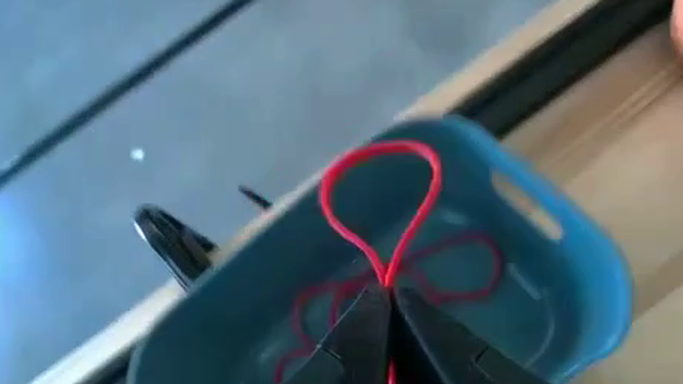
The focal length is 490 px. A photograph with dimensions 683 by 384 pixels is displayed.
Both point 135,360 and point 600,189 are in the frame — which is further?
point 600,189

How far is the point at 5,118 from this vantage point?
1.750 m

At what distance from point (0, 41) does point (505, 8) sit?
6.240ft

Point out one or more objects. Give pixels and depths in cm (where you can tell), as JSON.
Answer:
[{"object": "grey-blue basket", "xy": [523, 275], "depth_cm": 19.4}, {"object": "red rubber band", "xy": [381, 214]}]

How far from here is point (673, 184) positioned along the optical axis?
0.659 ft

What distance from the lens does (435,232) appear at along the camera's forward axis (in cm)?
21.3

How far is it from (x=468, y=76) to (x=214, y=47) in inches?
58.64

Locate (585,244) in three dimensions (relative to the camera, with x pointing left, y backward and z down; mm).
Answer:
(-77, -150, 16)

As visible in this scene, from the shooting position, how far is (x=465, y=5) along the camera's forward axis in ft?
4.503

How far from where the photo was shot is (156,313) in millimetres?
233

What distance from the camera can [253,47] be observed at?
1.537m

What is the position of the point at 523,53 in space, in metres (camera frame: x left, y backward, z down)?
(-0.085, -0.228, -0.064)

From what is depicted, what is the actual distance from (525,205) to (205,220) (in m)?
1.224

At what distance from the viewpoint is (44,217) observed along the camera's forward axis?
1.494 m

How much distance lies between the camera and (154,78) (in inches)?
63.23

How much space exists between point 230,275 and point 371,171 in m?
0.066

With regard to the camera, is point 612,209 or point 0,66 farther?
point 0,66

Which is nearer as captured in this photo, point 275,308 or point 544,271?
point 544,271
